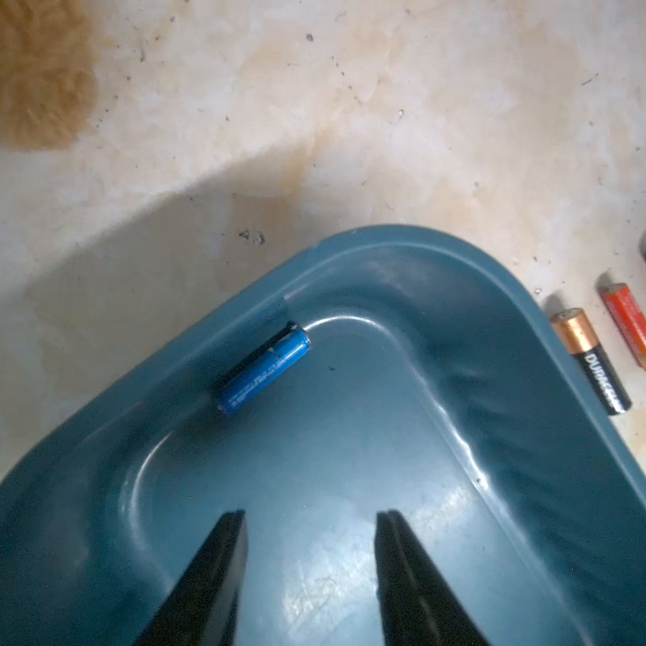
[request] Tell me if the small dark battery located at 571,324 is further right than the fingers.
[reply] Yes.
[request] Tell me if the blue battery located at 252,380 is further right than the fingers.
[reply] No.
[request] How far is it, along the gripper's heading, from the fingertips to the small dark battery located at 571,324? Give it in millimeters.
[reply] Around 86 mm forward.
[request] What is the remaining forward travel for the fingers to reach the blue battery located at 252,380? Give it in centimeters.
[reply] About 5.2 cm, forward only.
